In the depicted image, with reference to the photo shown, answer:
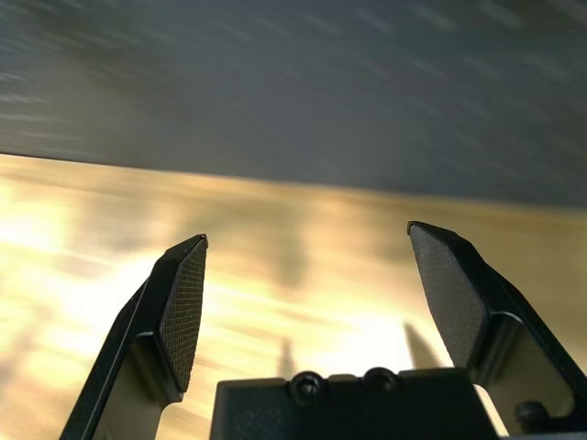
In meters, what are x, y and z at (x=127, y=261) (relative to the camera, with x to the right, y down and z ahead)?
(-0.122, 0.033, 0.272)

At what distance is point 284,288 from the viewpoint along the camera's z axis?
0.227 meters

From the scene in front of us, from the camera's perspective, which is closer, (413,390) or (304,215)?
(413,390)

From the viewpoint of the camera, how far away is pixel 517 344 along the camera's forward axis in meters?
0.078

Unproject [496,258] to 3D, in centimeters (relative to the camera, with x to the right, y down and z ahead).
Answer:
(12.0, 2.3, 20.9)

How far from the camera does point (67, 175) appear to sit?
0.352 m

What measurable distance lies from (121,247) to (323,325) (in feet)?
0.566

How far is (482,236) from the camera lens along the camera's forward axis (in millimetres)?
218

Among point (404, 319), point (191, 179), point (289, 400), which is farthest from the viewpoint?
point (191, 179)

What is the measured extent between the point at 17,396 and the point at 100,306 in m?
0.070

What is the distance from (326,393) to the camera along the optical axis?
62mm

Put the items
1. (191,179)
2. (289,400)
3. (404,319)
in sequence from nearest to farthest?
(289,400), (404,319), (191,179)

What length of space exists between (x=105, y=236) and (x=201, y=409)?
16.7 centimetres

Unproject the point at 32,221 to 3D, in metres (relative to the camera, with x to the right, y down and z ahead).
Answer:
(-0.235, 0.003, 0.328)

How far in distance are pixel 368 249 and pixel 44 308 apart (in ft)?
0.785

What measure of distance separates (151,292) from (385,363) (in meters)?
0.146

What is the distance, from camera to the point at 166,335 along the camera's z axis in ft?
0.265

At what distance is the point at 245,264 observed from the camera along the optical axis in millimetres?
245

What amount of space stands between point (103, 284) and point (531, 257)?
283 mm

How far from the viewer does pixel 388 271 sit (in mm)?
218

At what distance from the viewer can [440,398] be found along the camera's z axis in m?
0.061

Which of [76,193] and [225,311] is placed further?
[76,193]

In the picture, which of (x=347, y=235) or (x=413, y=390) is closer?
(x=413, y=390)
